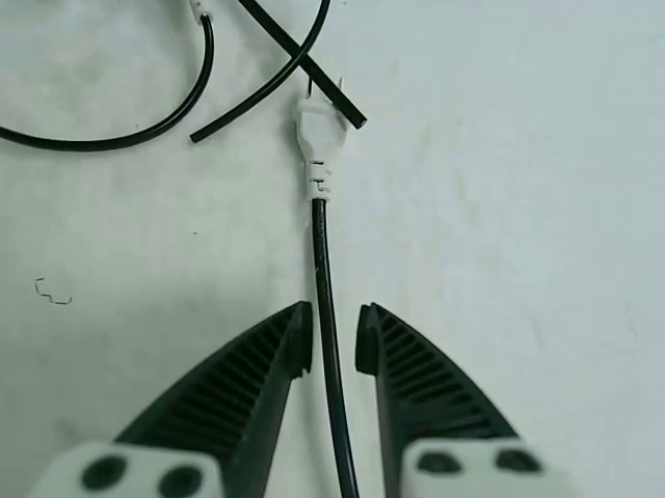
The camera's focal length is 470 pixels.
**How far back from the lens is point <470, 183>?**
199 millimetres.

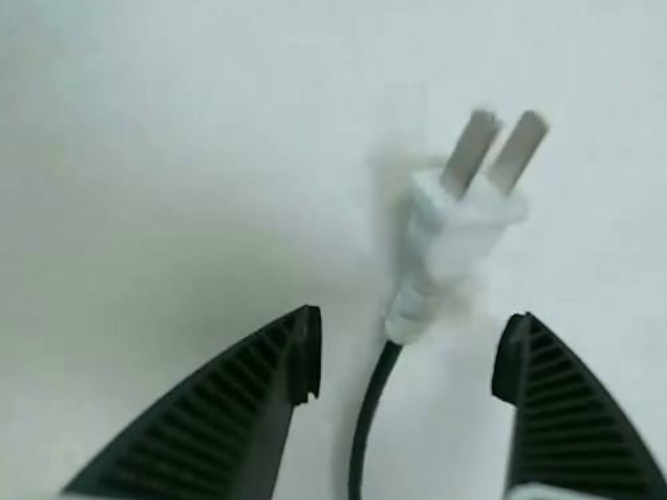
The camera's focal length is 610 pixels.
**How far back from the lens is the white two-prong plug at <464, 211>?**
134 millimetres.

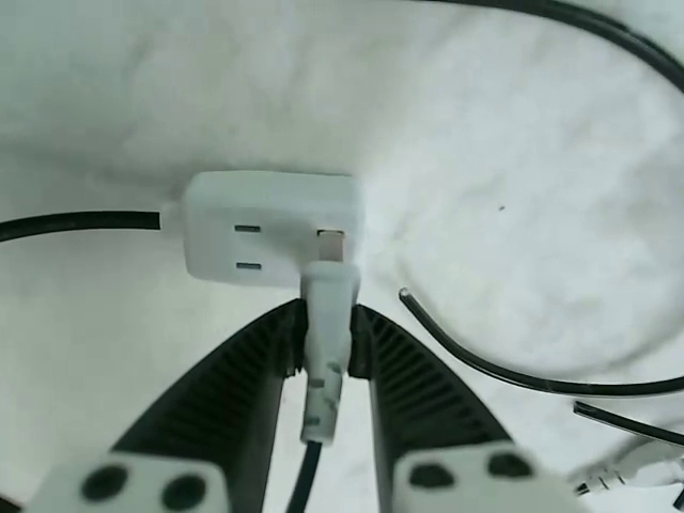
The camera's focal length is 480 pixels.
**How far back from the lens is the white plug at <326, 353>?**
122 millimetres.

